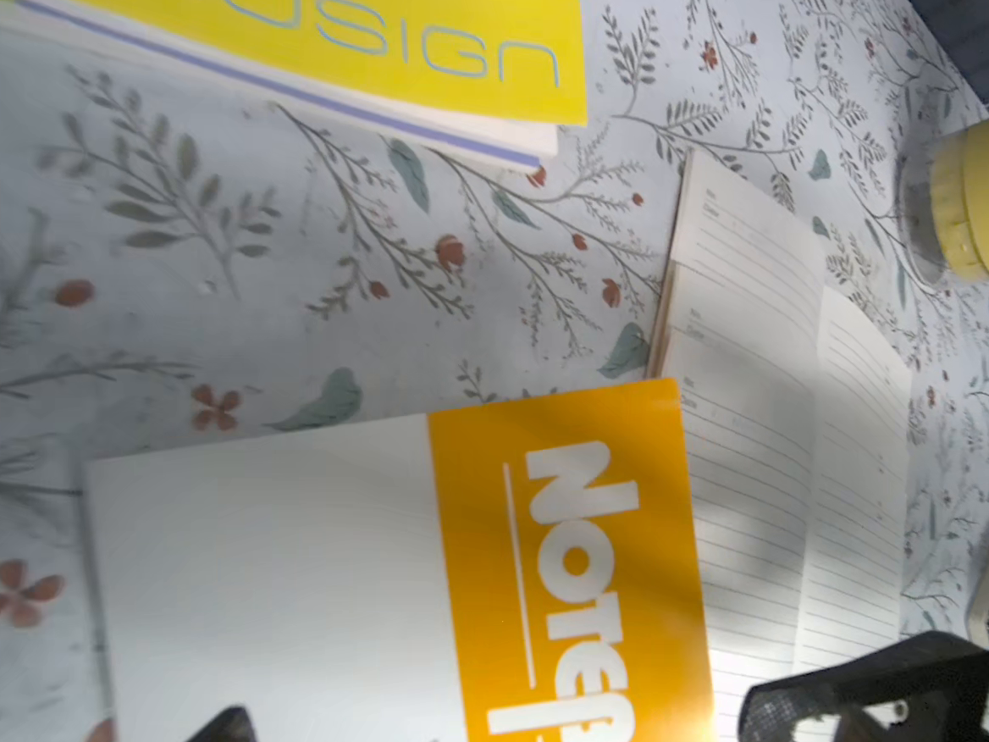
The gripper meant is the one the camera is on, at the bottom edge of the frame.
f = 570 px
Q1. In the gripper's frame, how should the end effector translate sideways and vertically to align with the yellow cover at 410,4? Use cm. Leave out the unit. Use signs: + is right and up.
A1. [-3.8, 11.3]

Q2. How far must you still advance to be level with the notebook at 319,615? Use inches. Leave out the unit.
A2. 1.6

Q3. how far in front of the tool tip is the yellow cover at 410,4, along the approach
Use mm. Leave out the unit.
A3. 135

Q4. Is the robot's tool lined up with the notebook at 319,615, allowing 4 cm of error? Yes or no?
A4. No.

